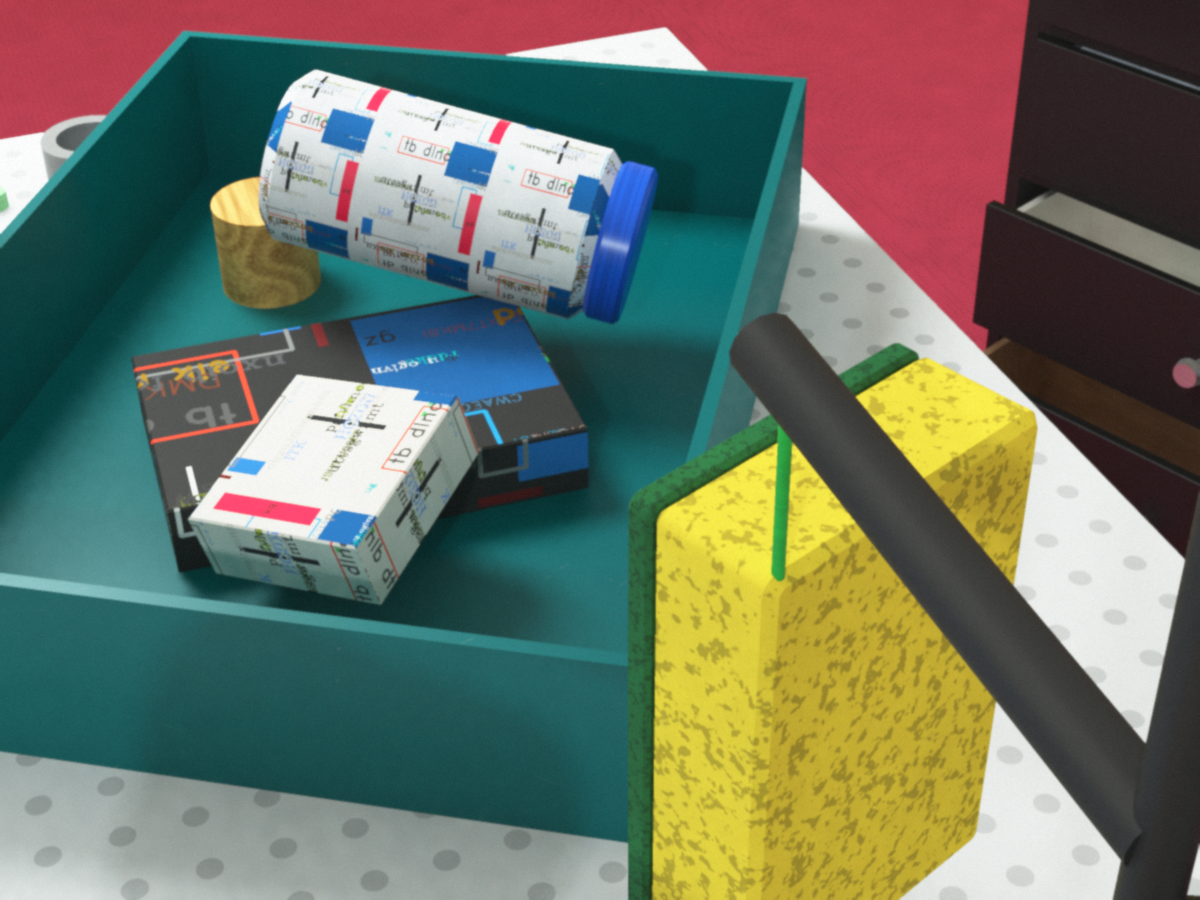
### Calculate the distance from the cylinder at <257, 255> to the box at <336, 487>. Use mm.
About 215 millimeters apart.

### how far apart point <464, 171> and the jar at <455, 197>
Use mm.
Somewhere around 11 millimeters.

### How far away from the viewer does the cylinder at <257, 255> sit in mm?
Maybe 846 millimeters.

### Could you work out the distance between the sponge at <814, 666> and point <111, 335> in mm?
Straight line: 579 millimeters.

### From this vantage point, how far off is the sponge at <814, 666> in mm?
The depth is 330 millimeters.

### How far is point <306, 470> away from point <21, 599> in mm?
I'd say 114 millimeters.

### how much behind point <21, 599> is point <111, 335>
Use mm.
Roughly 246 millimeters.

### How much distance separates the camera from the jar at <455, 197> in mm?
760 millimeters from the camera.

